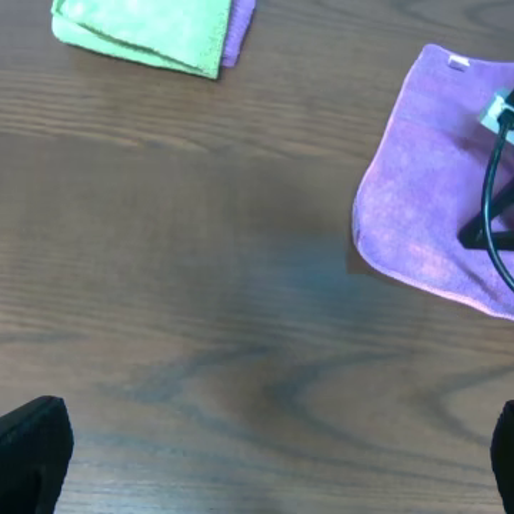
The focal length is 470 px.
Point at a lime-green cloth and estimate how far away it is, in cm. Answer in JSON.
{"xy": [157, 33], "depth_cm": 42.7}
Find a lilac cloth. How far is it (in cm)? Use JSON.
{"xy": [419, 197], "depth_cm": 42.3}
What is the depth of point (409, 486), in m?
0.320
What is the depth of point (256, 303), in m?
0.369
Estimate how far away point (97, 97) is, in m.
0.448
